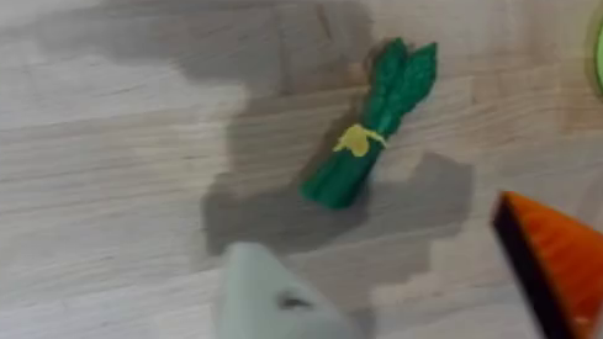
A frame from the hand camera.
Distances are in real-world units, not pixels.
distance from the spot at <168, 80> to the spot at <160, 101> is roughly 1.1 cm
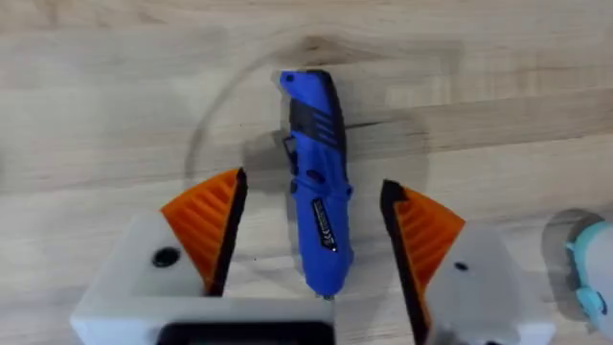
distance from the blue screwdriver seen at <316, 182> to the spot at <556, 264> is roughly 28.8 cm
